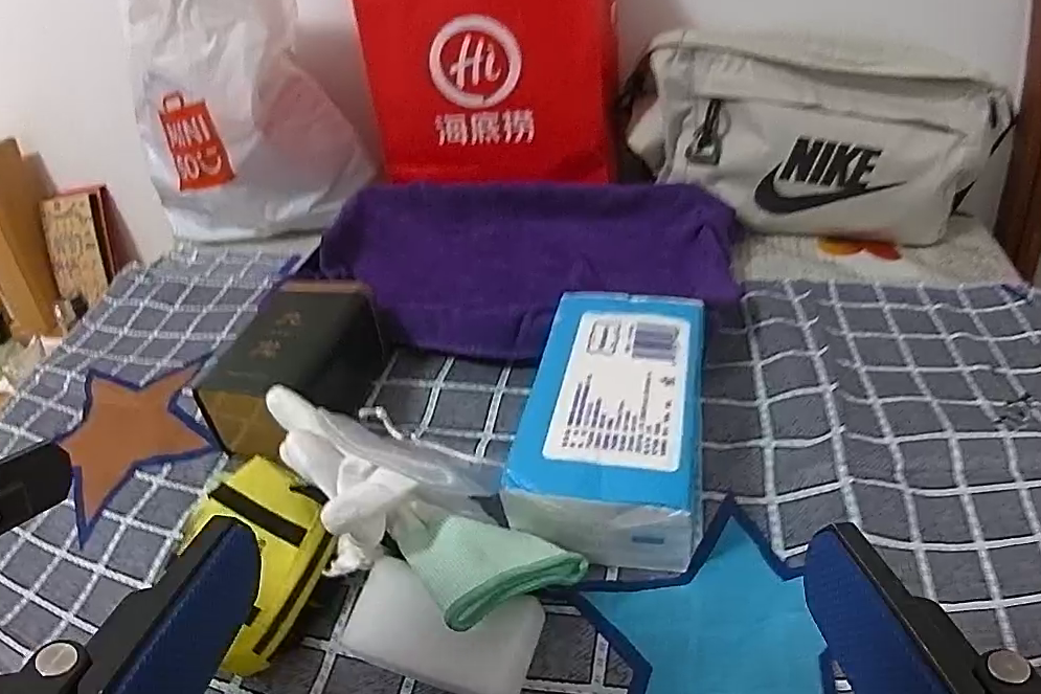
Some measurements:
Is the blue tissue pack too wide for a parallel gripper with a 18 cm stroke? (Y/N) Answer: N
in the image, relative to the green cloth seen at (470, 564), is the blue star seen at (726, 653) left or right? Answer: right
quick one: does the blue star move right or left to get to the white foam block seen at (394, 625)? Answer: left
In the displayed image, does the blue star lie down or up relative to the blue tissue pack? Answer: down
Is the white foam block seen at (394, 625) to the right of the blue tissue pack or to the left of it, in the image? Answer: left
